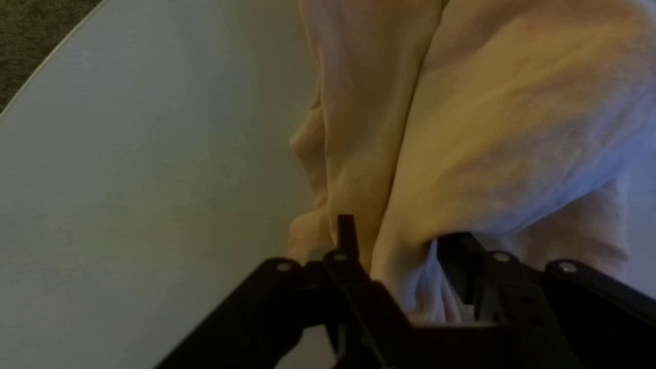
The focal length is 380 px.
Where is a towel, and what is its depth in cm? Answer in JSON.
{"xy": [474, 132], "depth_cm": 15.8}
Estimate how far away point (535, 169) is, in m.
0.15
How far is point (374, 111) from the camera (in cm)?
19.9
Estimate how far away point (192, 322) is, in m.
0.28
